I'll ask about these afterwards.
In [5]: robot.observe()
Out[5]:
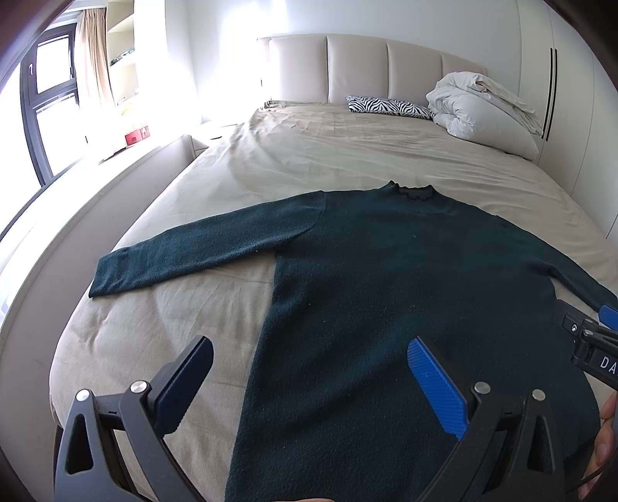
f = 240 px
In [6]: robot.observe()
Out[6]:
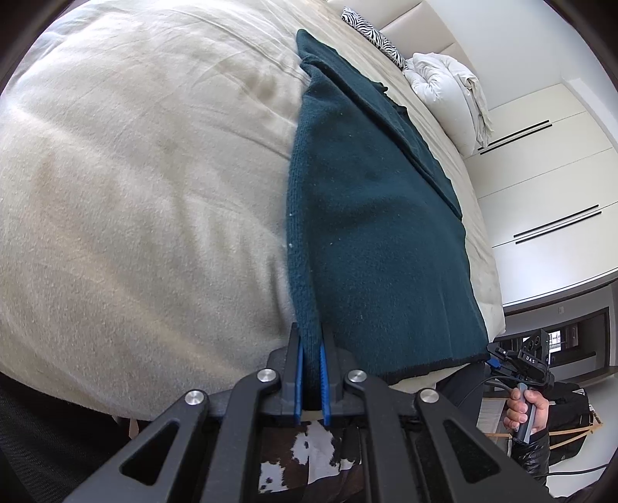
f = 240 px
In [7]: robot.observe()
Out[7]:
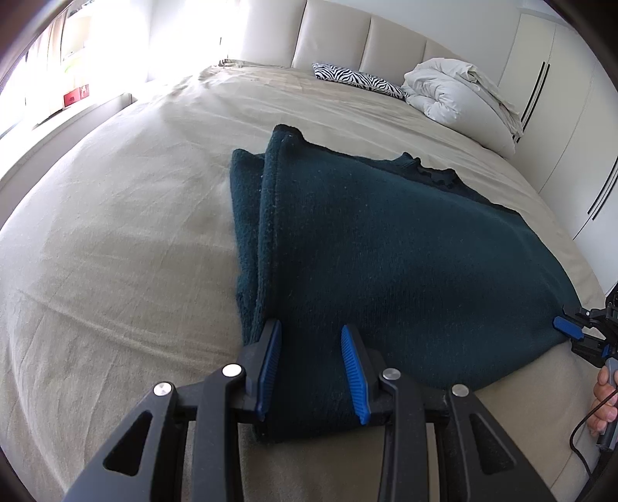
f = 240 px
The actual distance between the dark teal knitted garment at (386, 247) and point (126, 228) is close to 17.9 cm.
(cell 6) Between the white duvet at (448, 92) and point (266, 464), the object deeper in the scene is the white duvet at (448, 92).
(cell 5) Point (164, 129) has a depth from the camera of 146.6 cm.
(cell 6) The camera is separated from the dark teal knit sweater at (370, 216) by 18.6 cm.
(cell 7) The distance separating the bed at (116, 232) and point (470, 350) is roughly 25.1 cm.
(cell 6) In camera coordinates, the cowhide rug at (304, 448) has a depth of 16.1 cm.
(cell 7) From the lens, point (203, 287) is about 11.4 cm away.
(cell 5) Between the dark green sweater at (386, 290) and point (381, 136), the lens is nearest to the dark green sweater at (386, 290).
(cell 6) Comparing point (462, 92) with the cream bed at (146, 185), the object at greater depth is point (462, 92).
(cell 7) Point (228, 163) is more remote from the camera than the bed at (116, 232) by 7.5 cm.
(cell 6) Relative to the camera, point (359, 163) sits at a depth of 20.4 cm.
